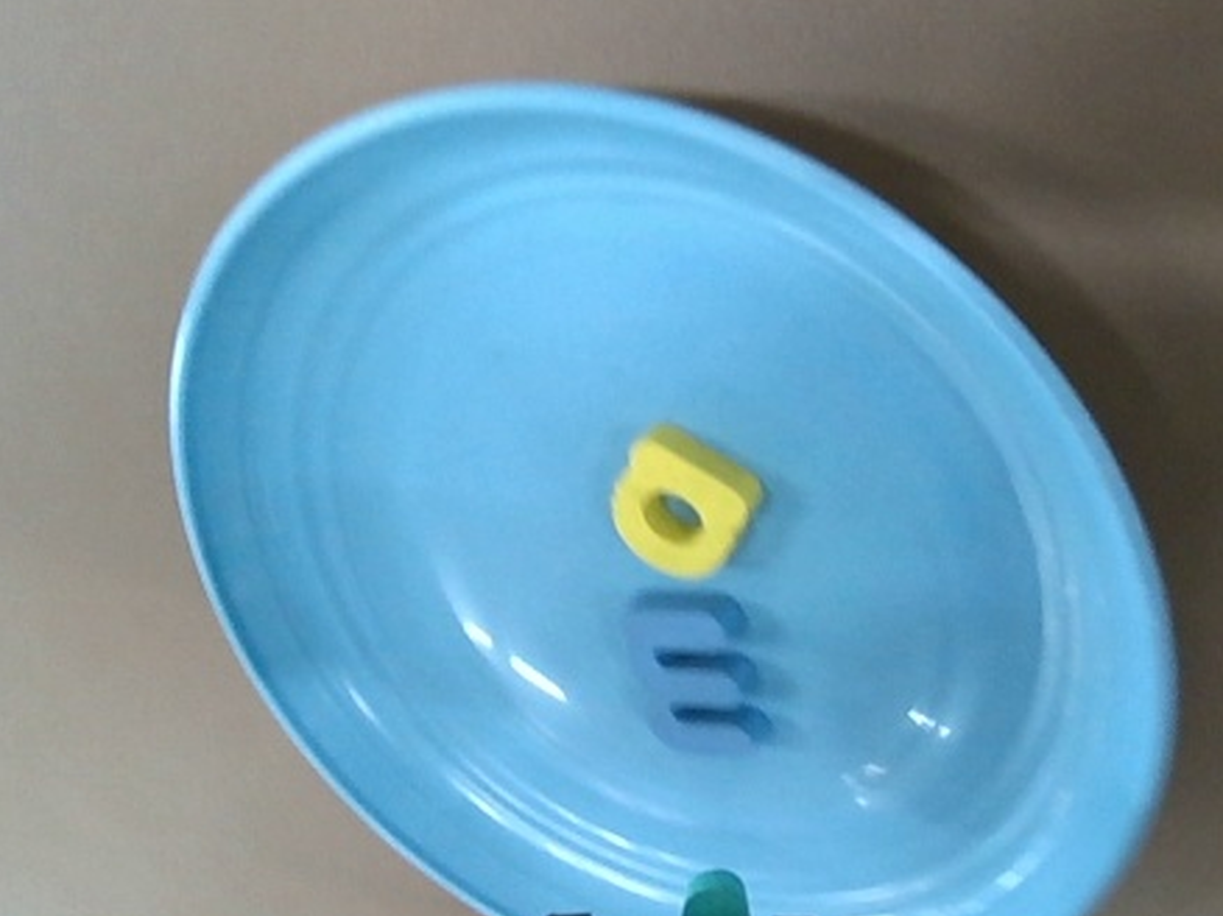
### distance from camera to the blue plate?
21.4 cm

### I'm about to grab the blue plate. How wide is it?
18.9 cm

